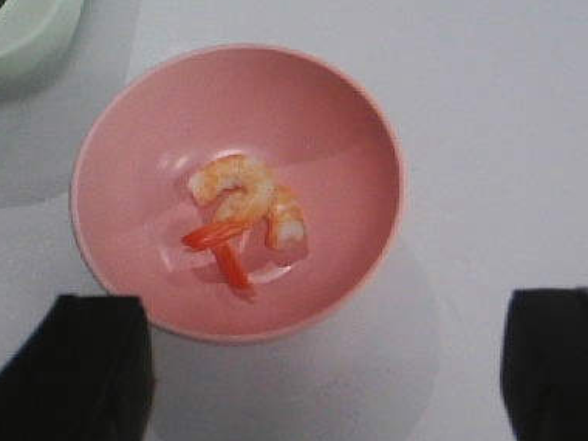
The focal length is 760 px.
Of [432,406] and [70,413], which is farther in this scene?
[432,406]

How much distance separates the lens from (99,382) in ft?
0.307

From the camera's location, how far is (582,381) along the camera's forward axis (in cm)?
9.4

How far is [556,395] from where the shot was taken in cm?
9.5

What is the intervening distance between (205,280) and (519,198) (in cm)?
15.6

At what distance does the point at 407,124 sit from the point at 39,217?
0.187 metres

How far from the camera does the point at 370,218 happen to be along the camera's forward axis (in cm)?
32.2

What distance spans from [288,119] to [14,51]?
0.127 metres

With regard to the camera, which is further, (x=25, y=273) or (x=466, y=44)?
(x=466, y=44)

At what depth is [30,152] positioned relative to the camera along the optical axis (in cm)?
38.4

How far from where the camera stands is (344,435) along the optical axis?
327 millimetres

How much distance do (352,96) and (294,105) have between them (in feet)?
0.105

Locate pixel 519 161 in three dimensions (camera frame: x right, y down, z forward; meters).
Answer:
(0.113, -0.029, 0.379)

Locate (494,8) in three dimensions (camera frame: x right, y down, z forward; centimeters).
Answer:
(11.3, -12.0, 42.0)

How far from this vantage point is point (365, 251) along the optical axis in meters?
0.310

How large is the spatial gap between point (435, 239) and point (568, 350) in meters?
0.265

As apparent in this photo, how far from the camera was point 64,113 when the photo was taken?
394 millimetres

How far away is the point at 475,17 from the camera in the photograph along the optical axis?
0.418 m

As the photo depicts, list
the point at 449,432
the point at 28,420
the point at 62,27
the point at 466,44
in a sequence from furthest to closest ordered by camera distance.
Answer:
the point at 466,44
the point at 62,27
the point at 449,432
the point at 28,420

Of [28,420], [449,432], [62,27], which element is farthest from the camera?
[62,27]

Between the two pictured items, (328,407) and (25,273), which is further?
(25,273)

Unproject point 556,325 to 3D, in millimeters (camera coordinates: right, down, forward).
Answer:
(35, 14, 104)

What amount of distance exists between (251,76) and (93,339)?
10.08 inches
